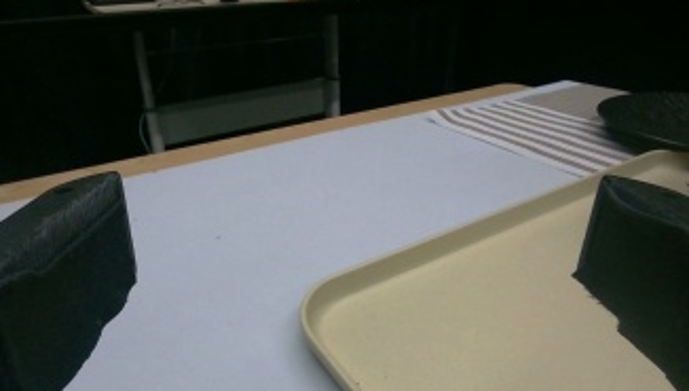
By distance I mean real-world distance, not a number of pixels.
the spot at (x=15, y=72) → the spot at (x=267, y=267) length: 157 cm.
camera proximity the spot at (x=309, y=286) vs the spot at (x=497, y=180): The spot at (x=309, y=286).
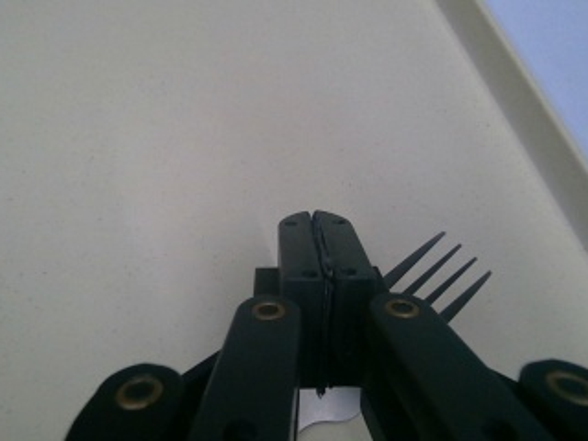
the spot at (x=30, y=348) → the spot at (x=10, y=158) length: 7 cm.
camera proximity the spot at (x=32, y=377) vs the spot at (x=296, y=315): The spot at (x=296, y=315).
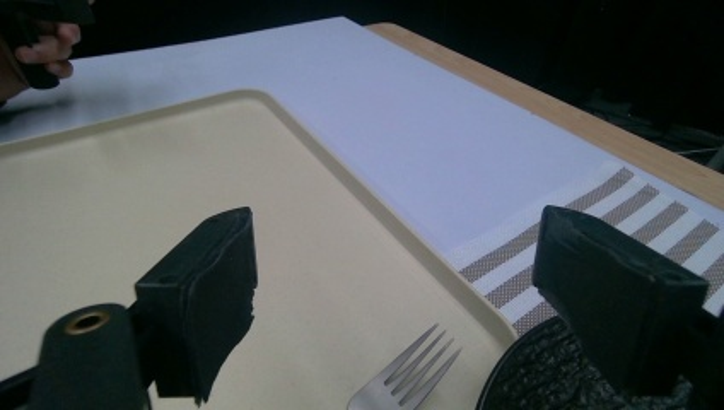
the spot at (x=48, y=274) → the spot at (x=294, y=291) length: 16 cm.
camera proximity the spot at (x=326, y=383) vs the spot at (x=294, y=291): The spot at (x=326, y=383).
